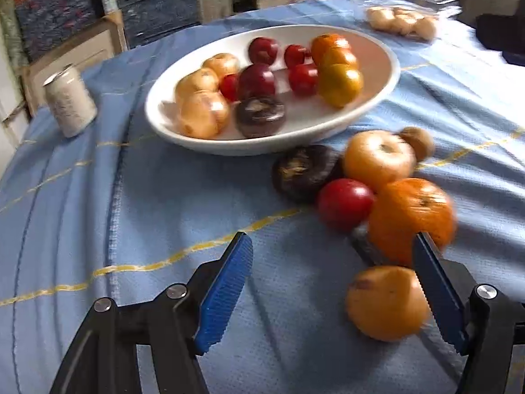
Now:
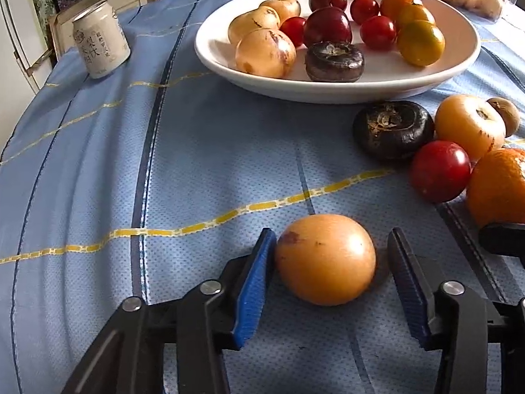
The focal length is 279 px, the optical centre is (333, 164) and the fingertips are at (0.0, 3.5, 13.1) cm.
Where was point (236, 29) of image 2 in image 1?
[180, 92]
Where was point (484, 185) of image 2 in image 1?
[376, 215]
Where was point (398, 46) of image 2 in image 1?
[319, 90]
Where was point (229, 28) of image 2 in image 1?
[175, 90]
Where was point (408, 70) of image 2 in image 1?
[327, 113]
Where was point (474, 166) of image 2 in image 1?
[375, 197]
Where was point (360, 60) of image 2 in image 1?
[280, 112]
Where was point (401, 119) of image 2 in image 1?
[311, 162]
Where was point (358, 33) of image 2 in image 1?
[285, 83]
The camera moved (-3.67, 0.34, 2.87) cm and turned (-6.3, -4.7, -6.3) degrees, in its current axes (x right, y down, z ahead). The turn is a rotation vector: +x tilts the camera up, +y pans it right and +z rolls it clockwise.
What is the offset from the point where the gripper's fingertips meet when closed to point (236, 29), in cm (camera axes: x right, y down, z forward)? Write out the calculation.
In image 1: (180, 92)
Lens distortion: too large to triangulate
Estimated depth ≈ 20.1 cm
Right of the camera ≈ -8.0 cm
Down from the camera ≈ -11.1 cm
From the fingertips = (right, down, depth) - fingertips = (-8.0, -11.1, 20.1) - (0.0, 3.5, 13.1) = (-8.0, -14.6, 7.0) cm
Would the fingertips close on that exact spot? no
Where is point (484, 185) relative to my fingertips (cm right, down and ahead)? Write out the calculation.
In image 1: (376, 215)
Lens distortion: too large to triangulate
Estimated depth ≈ 11.2 cm
Right of the camera ≈ 6.7 cm
Down from the camera ≈ 1.0 cm
From the fingertips = (right, down, depth) - fingertips = (6.7, 1.0, 11.2) - (0.0, 3.5, 13.1) = (6.7, -2.5, -1.9) cm
Would the fingertips close on that exact spot? no
